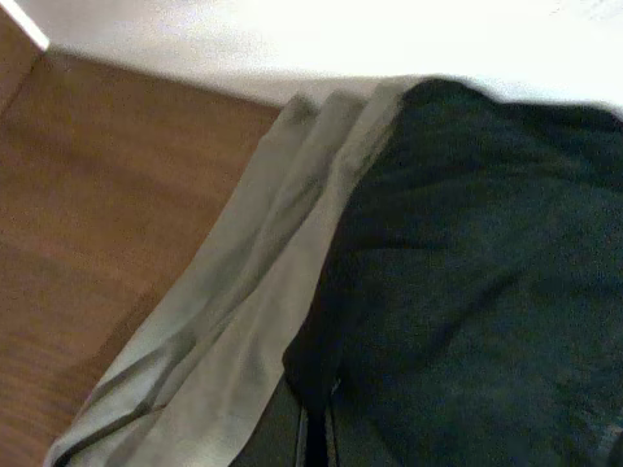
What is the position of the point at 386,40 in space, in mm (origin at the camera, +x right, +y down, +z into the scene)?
(37, -95, 207)

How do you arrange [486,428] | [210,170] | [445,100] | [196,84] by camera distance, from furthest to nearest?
[196,84]
[210,170]
[445,100]
[486,428]

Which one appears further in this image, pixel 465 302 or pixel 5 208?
pixel 5 208

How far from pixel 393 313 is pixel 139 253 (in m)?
0.165

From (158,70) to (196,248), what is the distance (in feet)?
0.467

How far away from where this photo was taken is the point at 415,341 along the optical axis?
216 millimetres

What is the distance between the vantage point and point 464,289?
0.228 m

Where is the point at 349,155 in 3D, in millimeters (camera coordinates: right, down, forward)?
(23, -48, 256)

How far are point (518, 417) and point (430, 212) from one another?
117 mm

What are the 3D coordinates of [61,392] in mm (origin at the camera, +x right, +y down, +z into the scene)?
(-145, 93, 246)

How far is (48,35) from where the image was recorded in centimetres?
32.3

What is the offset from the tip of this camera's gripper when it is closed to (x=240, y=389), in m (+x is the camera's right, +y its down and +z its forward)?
(-0.037, 0.044, 0.116)

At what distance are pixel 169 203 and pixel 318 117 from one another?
114mm

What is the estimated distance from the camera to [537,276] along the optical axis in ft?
0.770

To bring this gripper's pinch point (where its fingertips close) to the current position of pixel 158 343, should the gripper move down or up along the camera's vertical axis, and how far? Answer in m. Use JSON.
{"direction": "down", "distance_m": 0.027}

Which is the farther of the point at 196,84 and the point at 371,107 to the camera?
the point at 196,84

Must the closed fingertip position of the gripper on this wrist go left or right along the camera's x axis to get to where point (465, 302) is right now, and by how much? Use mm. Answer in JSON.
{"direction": "right", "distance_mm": 82}

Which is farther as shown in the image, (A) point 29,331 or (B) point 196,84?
(B) point 196,84

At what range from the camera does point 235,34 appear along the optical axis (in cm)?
24.4

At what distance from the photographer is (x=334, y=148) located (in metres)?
0.268

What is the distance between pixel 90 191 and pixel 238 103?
4.69 inches

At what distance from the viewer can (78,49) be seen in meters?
0.324

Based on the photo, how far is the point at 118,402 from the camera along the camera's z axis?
223 mm

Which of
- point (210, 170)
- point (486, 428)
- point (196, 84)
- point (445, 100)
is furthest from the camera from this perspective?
point (196, 84)

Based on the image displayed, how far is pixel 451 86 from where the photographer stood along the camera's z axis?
22.6cm

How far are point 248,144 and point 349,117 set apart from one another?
7.3cm

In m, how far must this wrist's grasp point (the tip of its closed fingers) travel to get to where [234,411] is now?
0.131
